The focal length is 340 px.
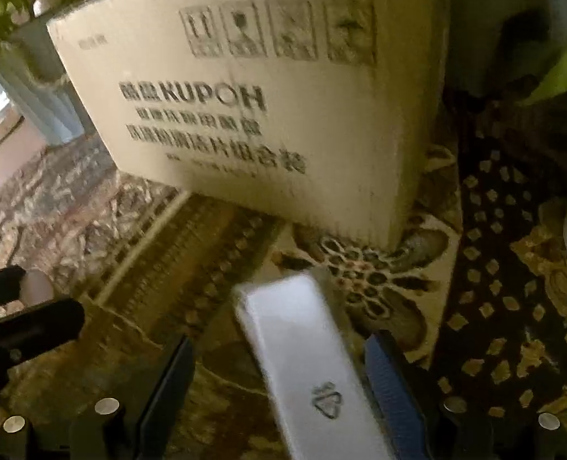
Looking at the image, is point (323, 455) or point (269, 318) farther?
point (269, 318)

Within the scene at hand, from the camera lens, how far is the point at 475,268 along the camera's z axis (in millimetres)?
167

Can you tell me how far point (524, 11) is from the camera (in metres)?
0.163

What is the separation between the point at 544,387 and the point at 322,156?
0.511 ft

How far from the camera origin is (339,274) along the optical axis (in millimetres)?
178

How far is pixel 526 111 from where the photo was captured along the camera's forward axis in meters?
0.224

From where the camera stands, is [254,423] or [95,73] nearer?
[254,423]

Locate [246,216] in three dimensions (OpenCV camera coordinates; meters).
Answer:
(-0.023, -0.009, 0.216)

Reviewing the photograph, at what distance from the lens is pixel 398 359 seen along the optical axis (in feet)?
0.310

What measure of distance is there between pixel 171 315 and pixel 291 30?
0.150 metres

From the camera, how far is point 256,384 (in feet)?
0.473

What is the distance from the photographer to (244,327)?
16.5 centimetres

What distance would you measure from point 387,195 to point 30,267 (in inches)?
10.25

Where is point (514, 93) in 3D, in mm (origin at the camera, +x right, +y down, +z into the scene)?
(202, -123, 232)

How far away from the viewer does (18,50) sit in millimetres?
232

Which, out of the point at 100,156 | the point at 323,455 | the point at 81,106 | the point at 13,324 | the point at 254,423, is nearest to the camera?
the point at 13,324

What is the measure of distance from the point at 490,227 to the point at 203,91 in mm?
179

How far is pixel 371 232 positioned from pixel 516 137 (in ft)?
0.550

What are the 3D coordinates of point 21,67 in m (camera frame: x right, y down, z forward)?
(-0.273, -0.177, 0.249)

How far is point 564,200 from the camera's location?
186mm

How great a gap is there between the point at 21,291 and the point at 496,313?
0.810 ft

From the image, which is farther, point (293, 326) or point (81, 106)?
point (81, 106)

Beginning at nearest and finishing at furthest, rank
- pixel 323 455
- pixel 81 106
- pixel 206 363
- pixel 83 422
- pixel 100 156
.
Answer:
1. pixel 83 422
2. pixel 323 455
3. pixel 206 363
4. pixel 100 156
5. pixel 81 106
